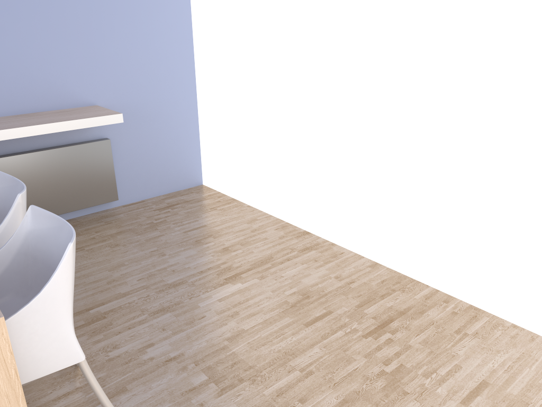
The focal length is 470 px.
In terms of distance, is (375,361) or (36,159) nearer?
(375,361)

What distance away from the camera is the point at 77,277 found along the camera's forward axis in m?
2.83

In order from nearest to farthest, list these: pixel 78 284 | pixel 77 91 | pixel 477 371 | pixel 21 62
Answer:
pixel 477 371
pixel 78 284
pixel 21 62
pixel 77 91

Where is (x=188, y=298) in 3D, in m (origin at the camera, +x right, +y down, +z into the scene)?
(-0.46, 0.52, 2.60)

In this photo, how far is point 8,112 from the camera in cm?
318

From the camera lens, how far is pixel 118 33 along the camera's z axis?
11.5 ft

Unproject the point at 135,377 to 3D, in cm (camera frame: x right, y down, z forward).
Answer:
(-58, 75, 203)

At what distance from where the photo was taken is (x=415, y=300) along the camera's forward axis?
8.38 feet

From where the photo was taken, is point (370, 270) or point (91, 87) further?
point (91, 87)

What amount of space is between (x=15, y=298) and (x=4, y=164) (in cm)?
172

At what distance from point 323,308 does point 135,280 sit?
1.12 metres

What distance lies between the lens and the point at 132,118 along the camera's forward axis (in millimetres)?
3768

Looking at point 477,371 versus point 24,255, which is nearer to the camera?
point 24,255

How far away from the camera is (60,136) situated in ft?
11.3

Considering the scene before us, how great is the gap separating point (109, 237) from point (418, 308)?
214 centimetres

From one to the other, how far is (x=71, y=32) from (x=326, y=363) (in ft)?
9.19

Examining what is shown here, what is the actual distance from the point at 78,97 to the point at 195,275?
1669mm

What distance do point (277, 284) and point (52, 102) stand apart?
2.08 metres

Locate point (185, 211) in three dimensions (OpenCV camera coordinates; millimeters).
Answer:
(-689, 62, 3785)

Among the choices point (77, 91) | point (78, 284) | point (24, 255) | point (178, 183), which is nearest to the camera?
point (24, 255)

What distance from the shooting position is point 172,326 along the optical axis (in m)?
2.36

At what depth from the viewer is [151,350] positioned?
2193mm

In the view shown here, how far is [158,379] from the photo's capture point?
2017 mm
